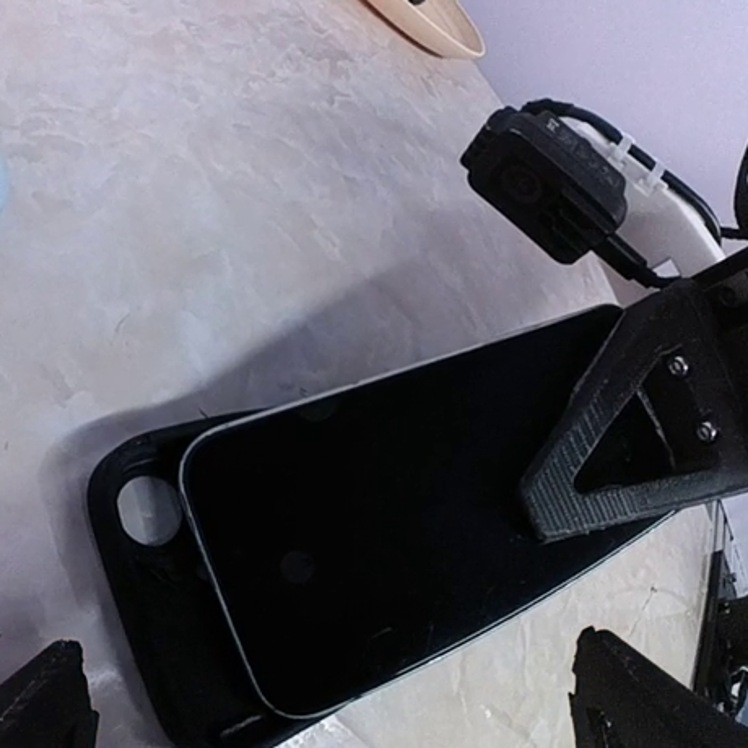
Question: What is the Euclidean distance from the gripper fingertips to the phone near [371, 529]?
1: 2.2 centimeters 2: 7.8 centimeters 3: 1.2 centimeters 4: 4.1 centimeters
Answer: 4

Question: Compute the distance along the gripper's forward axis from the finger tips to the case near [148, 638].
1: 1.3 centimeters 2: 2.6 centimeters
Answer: 1

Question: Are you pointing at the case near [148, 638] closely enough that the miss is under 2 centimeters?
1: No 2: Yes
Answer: 1

